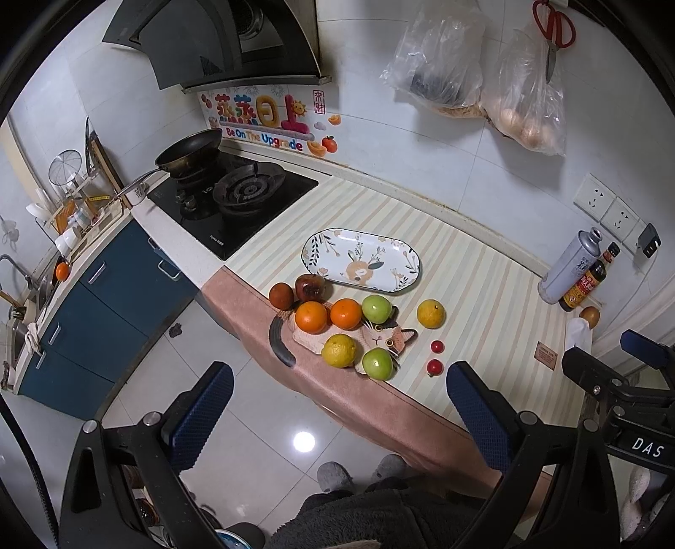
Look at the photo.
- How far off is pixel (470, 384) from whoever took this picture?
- Somewhere near 90 mm.
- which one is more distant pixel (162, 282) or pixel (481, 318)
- Pixel (162, 282) is the more distant one.
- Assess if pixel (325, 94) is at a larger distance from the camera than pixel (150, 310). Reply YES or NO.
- NO
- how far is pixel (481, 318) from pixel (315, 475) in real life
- ~1007 mm
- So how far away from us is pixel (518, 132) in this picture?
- Depth: 310 mm.
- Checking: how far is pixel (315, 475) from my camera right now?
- 965 mm.
